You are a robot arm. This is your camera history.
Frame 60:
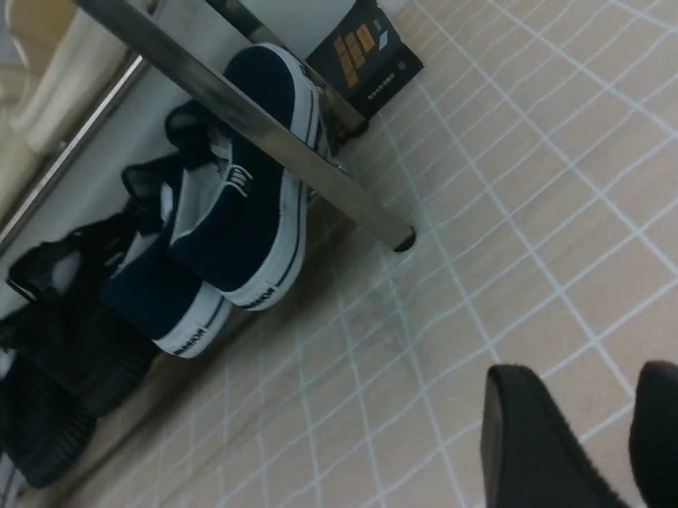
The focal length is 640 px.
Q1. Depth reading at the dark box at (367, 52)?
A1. 65.9 centimetres.

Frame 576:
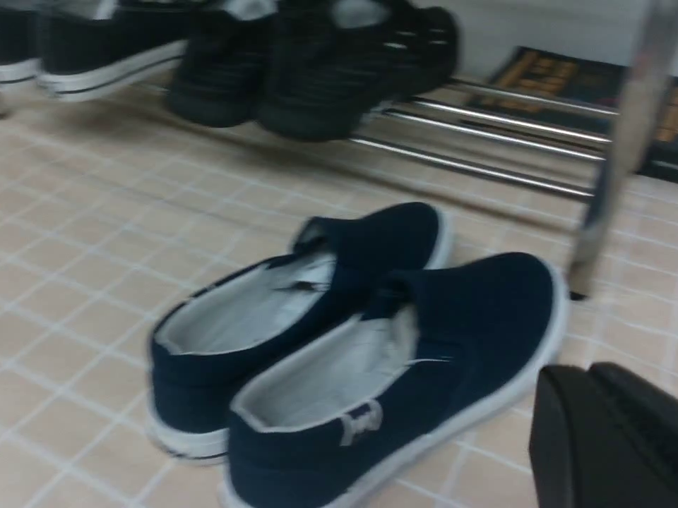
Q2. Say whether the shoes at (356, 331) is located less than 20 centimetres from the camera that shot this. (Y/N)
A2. N.

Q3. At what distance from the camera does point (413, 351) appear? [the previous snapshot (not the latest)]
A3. 40.2 centimetres.

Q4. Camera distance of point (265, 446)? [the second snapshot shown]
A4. 29.5 centimetres.

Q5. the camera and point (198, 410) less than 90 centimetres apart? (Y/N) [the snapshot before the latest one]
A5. Y.

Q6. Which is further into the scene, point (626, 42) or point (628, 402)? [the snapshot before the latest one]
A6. Point (626, 42).

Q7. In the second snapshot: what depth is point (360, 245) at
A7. 40.5 centimetres.

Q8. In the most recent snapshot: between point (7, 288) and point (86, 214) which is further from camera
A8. Point (86, 214).

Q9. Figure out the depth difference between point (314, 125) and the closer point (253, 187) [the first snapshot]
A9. 7.6 centimetres.

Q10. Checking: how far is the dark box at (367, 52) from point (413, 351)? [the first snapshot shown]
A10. 37.1 centimetres.

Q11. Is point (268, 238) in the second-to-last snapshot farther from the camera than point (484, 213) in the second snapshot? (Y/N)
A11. N.

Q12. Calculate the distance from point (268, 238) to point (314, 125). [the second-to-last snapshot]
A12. 12.0 centimetres.

